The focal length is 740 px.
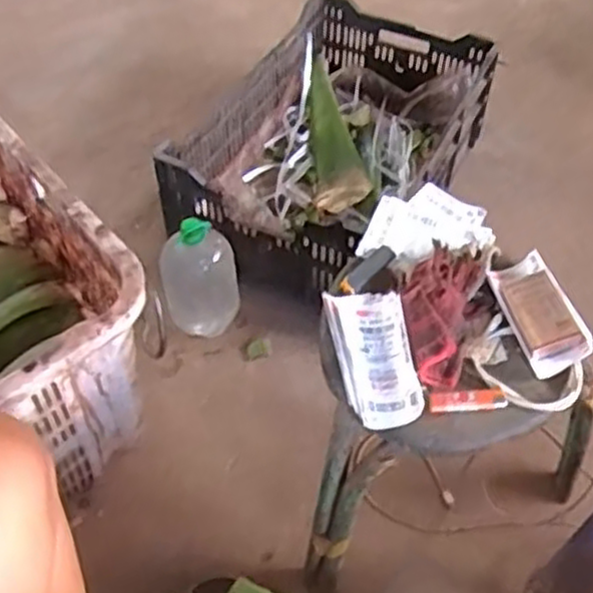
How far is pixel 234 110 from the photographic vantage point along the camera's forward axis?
136.7 centimetres

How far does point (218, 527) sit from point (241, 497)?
0.05m

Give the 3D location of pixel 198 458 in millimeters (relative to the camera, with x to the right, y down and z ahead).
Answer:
(-141, 234, 1129)

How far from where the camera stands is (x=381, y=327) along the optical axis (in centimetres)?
83.1

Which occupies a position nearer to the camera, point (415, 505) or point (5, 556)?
point (5, 556)

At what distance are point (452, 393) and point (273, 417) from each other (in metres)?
0.43

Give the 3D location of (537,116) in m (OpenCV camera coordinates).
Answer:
(0.567, -0.422, 1.681)

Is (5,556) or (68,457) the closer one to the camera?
(5,556)

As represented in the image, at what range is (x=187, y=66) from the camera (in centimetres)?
190.5

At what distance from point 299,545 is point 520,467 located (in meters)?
0.34

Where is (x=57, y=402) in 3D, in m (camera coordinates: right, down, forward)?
(-0.266, 0.115, 0.867)

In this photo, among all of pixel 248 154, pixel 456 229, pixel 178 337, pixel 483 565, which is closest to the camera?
pixel 456 229

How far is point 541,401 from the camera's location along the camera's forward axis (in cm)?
77.7

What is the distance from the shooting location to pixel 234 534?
106.9cm

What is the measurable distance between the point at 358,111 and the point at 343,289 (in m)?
0.77

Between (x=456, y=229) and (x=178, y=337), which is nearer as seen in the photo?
(x=456, y=229)

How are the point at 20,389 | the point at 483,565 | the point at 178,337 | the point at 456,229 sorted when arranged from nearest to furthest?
the point at 20,389
the point at 456,229
the point at 483,565
the point at 178,337

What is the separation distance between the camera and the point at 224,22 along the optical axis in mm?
1942

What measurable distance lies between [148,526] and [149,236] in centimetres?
53.2

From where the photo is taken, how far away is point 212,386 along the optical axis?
3.933 ft

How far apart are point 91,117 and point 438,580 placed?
1274 millimetres

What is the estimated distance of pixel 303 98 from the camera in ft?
5.07

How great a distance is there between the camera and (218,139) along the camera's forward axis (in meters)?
1.35
